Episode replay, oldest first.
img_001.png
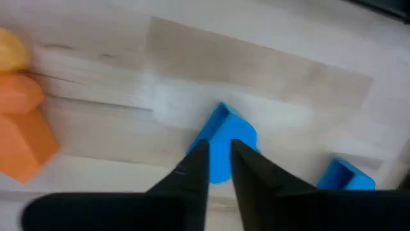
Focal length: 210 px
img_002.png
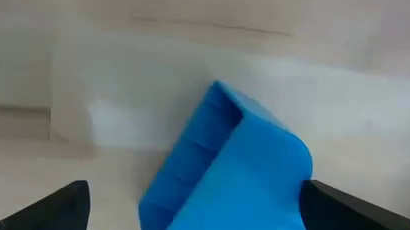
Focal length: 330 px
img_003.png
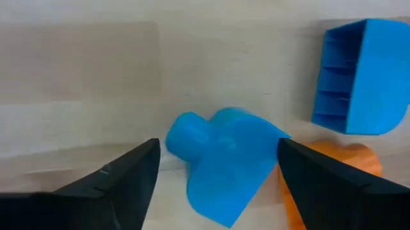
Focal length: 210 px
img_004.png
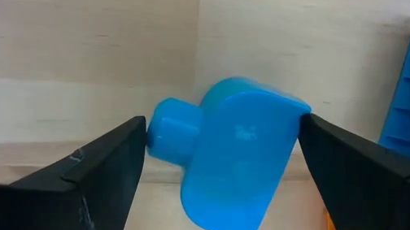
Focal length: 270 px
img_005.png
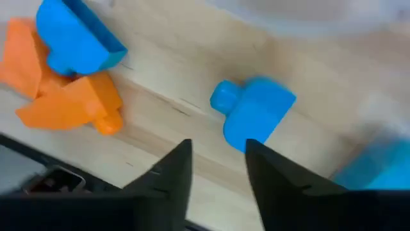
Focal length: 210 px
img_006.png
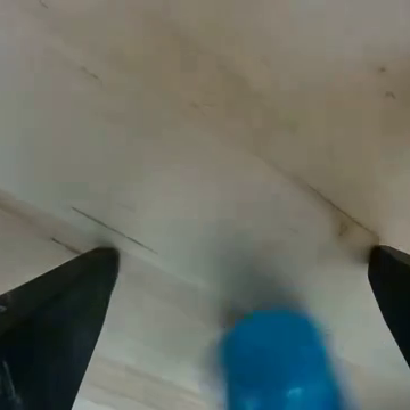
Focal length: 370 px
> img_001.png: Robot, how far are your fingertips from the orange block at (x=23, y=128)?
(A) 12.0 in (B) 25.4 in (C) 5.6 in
(C)
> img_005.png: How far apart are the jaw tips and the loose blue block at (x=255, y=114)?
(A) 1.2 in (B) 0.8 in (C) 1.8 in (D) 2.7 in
(D)
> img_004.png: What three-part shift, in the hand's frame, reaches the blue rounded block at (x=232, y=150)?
0.0 in right, 0.3 in down and 0.2 in back
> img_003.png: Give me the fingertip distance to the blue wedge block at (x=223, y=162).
0.3 in
